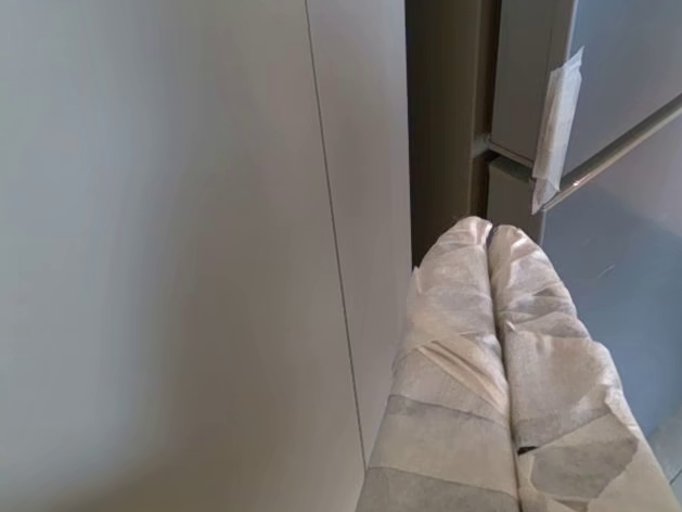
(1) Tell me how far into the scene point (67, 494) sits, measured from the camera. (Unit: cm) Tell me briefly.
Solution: It's about 39 cm away.
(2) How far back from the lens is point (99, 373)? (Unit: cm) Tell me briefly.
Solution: 36 cm or so.
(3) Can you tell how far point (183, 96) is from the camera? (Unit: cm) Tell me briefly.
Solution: Its depth is about 32 cm.
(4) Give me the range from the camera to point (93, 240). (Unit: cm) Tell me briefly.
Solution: Around 32 cm.
